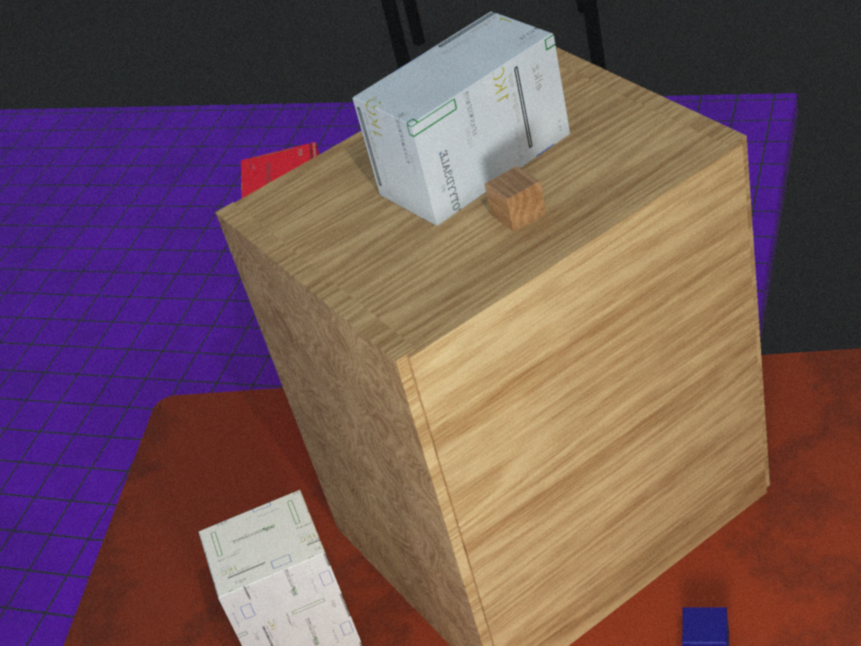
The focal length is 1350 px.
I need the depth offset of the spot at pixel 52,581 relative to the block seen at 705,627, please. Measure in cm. 20.7 cm
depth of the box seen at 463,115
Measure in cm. 82.0 cm
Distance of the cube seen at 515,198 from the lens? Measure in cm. 81.1 cm
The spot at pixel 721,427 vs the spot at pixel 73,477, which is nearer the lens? the spot at pixel 721,427
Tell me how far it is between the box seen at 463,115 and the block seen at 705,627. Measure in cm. 39.6 cm
